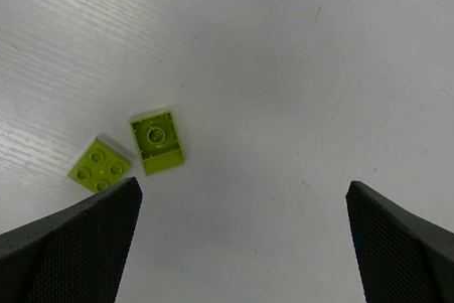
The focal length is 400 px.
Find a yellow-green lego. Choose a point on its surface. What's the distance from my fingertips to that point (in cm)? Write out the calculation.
Where the fingertips would meet: pixel (241, 185), depth ≈ 14.9 cm
Yellow-green lego: pixel (101, 166), depth ≈ 28.6 cm
Ahead = object depth - fingertip depth = 28.6 - 14.9 = 13.7 cm
Right of the fingertips ≈ -10.8 cm
Down from the fingertips ≈ 0.3 cm
Distance = sqrt(ahead^2 + right^2 + down^2) = sqrt(13.7^2 + (-10.8)^2 + 0.3^2) = 17.4 cm
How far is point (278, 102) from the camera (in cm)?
34.3
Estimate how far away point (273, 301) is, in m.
0.378
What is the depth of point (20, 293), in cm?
7.6
